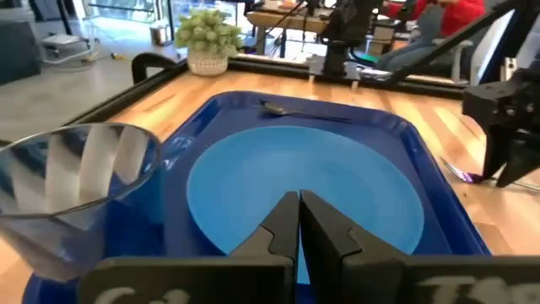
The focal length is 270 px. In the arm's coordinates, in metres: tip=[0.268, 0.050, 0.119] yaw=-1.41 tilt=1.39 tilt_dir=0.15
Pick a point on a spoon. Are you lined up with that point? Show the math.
Spoon: pixel (274, 109)
Spot straight below the gripper: below the picture
Offset right in the picture ~ 0.000 m
Offset up in the picture ~ 0.374 m
Picture right, in the arm's axes = (cos(yaw), sin(yaw)) = (cos(-1.41), sin(-1.41)) = (0.160, -0.987)
Picture up, in the arm's axes = (-sin(yaw), cos(yaw)) = (0.987, 0.160)
Move = offset right * picture right + offset up * picture up = 0.000 * (0.160, -0.987) + 0.374 * (0.987, 0.160) = (0.369, 0.060) m
Goal = tip + move = (0.268, 0.050) + (0.369, 0.060) = (0.637, 0.110) m
Length of the move = sqrt(0.369**2 + 0.060**2) = 0.374 m
Lined up (within 0.02 m)? 0.374 >= 0.02, so no
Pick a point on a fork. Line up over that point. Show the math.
Fork: pixel (469, 177)
Spot straight below the gripper: below the picture
Offset right in the picture ~ 0.275 m
Offset up in the picture ~ 0.226 m
Picture right, in the arm's axes = (cos(yaw), sin(yaw)) = (cos(-1.41), sin(-1.41)) = (0.160, -0.987)
Picture up, in the arm's axes = (-sin(yaw), cos(yaw)) = (0.987, 0.160)
Move = offset right * picture right + offset up * picture up = 0.275 * (0.160, -0.987) + 0.226 * (0.987, 0.160) = (0.267, -0.235) m
Goal = tip + move = (0.268, 0.050) + (0.267, -0.235) = (0.535, -0.185) m
Length of the move = sqrt(0.267**2 + (-0.235)**2) = 0.356 m
Lined up before moving (within 0.02 m)? 0.356 >= 0.02, so no
